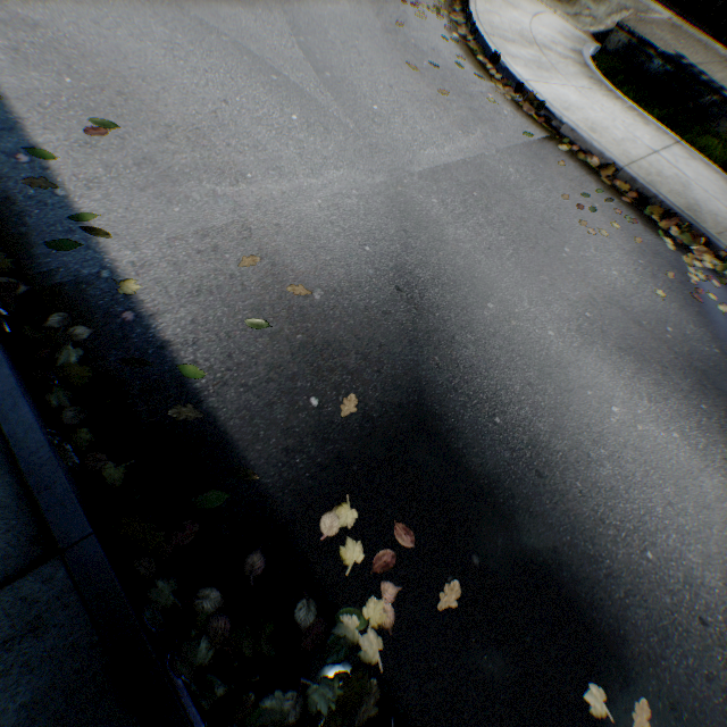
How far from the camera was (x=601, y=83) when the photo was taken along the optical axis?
24.5 feet

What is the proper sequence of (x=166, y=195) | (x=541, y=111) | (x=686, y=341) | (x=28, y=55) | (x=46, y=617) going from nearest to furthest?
(x=46, y=617) < (x=166, y=195) < (x=28, y=55) < (x=686, y=341) < (x=541, y=111)

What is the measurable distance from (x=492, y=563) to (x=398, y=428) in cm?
103

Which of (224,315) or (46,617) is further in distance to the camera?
(224,315)

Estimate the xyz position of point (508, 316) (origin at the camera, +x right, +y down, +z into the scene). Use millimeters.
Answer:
(1396, -454, 3504)

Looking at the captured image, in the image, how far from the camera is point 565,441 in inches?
117

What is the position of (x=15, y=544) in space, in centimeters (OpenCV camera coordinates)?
(-151, 79, 158)

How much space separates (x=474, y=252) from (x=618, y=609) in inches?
125

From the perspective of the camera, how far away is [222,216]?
310cm

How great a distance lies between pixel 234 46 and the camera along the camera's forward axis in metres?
4.50

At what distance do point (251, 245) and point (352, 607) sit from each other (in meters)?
2.68

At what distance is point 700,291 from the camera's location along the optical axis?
4773 mm

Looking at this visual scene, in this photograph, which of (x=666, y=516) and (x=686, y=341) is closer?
(x=666, y=516)

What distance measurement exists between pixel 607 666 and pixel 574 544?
26.1 inches

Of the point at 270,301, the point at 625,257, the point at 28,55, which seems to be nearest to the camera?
the point at 270,301

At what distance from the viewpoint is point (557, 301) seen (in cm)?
383

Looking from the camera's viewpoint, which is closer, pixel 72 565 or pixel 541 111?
pixel 72 565

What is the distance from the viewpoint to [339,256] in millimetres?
3258

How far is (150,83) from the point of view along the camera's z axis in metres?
3.69

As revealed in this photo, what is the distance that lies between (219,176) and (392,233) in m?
1.68

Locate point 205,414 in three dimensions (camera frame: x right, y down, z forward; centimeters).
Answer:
(-99, 32, 227)

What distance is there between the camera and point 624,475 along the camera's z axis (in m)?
2.96

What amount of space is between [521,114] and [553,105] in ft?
1.94
